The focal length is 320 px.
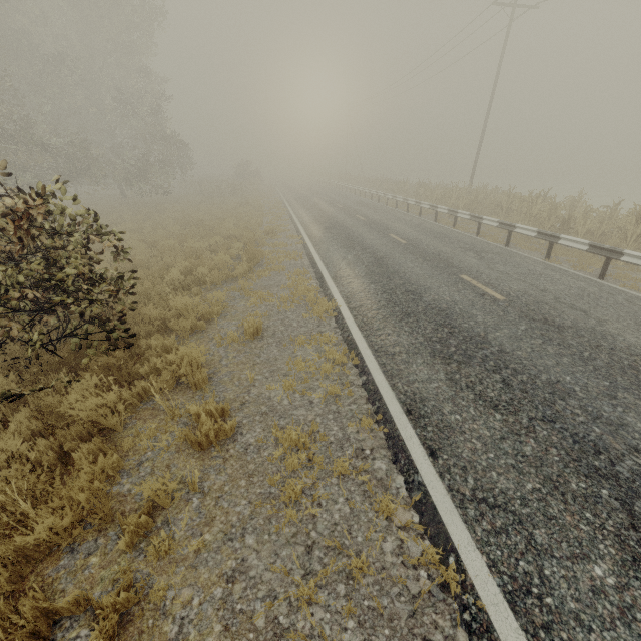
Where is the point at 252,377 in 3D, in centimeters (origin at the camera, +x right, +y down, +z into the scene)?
(-108, 90, 511)

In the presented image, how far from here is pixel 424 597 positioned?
256cm

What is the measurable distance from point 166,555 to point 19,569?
1276 millimetres

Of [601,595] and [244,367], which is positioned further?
[244,367]

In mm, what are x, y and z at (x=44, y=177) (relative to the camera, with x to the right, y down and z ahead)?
(-19640, -10159, 22812)

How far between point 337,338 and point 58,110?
28231 millimetres

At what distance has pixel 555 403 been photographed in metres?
4.22

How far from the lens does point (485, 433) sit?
383 centimetres

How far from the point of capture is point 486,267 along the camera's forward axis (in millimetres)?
9547

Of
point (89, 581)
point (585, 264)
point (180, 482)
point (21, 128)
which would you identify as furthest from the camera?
point (21, 128)

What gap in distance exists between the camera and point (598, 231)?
1180cm

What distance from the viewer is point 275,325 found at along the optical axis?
6949 millimetres

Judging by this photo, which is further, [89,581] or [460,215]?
[460,215]

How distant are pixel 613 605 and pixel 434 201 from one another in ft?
72.4

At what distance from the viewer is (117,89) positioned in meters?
22.2

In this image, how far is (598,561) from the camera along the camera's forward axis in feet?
8.50

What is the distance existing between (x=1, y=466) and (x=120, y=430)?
1.16 meters

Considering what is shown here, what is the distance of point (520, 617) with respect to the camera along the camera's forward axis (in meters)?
2.32

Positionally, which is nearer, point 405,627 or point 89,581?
point 405,627

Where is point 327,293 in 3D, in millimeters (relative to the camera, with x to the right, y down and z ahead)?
(169, -690, 8328)

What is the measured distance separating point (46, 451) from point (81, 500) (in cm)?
171

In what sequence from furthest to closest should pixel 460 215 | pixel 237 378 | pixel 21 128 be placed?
pixel 21 128 → pixel 460 215 → pixel 237 378

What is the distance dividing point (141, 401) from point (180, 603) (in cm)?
299
